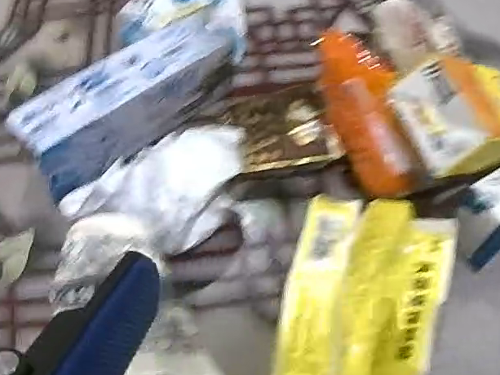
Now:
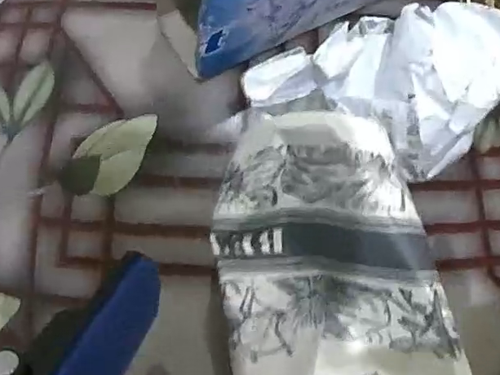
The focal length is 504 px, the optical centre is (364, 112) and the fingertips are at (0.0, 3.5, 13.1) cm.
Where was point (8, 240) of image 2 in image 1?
out of view
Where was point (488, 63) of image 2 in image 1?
[208, 169]
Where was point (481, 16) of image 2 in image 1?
[207, 136]
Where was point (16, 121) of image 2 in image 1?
out of view
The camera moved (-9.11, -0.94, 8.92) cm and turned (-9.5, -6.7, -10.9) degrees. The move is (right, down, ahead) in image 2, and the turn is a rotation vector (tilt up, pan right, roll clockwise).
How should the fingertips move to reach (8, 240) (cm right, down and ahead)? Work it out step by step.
In image 1: out of view, so can't triangulate
Depth ≈ 14.3 cm
Right of the camera ≈ -12.8 cm
Down from the camera ≈ 4.6 cm
Offset = (right, down, depth) - fingertips = (-12.8, 4.6, 14.3) - (0.0, 3.5, 13.1) = (-12.8, 1.1, 1.2) cm
Would closing now pinch that exact spot? no
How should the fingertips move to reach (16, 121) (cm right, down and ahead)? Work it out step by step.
In image 1: out of view, so can't triangulate
Depth ≈ 16.3 cm
Right of the camera ≈ -13.6 cm
Down from the camera ≈ 0.3 cm
Offset = (right, down, depth) - fingertips = (-13.6, 0.3, 16.3) - (0.0, 3.5, 13.1) = (-13.6, -3.2, 3.2) cm
Would closing now pinch that exact spot? no
